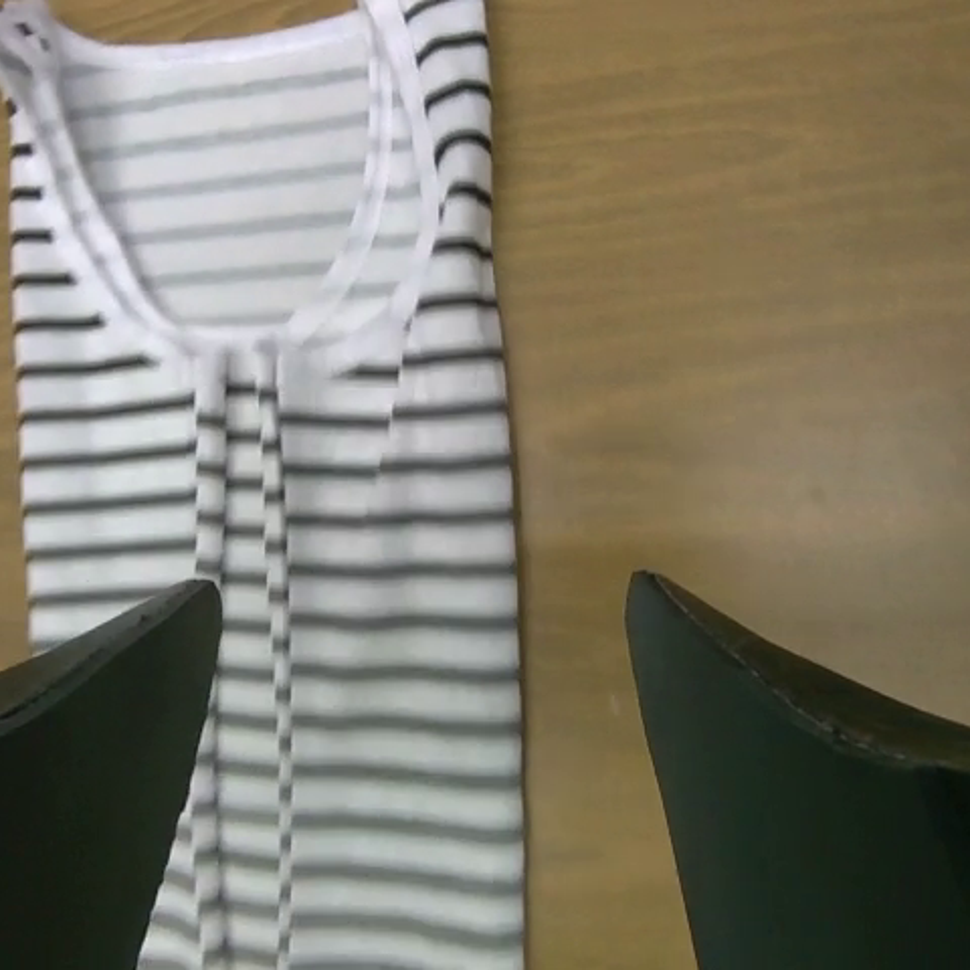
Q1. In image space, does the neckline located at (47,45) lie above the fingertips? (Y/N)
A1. Y.

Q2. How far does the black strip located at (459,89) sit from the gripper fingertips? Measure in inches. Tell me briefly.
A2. I'd put it at 7.6 inches.

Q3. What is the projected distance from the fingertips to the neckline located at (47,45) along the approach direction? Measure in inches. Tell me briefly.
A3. Roughly 10.0 inches.

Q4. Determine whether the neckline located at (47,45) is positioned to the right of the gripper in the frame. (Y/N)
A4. N.

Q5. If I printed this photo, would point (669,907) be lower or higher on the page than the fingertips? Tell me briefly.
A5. Point (669,907) is lower in the photo.

